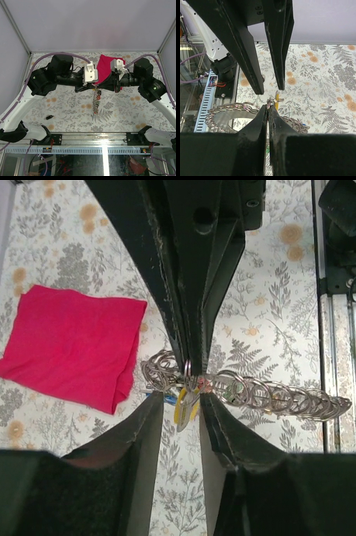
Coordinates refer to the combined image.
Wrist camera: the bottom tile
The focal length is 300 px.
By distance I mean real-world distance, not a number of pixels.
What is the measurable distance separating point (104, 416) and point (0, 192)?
65.4cm

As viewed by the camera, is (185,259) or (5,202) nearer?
(185,259)

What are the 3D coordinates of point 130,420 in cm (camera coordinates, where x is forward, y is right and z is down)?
(10.2, -1.6, 2.1)

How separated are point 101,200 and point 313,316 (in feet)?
1.551

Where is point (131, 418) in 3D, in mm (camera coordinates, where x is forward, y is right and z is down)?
(104, -16, 21)

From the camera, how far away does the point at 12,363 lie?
2.100 feet

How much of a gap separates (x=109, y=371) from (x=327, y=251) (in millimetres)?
442

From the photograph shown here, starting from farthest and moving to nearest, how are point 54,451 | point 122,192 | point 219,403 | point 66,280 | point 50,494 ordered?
point 66,280
point 54,451
point 219,403
point 122,192
point 50,494

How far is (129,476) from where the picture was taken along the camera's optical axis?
0.221 feet

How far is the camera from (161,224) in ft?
0.361

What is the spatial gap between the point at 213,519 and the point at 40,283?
2.377 ft

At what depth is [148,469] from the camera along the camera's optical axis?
101 millimetres

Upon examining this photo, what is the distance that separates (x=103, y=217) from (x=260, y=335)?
44.4 cm

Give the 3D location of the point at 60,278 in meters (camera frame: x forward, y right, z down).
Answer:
(0.680, -0.263, -0.177)

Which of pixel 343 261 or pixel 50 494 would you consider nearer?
pixel 50 494

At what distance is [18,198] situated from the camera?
0.776 meters

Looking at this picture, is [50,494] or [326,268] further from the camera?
[326,268]

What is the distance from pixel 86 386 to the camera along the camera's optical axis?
0.583 meters

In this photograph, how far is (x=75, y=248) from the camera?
0.684 m

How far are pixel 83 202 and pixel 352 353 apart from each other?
658 millimetres

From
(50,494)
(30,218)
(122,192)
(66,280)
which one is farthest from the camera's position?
(30,218)

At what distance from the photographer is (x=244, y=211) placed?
14.5 centimetres

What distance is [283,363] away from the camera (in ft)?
1.645
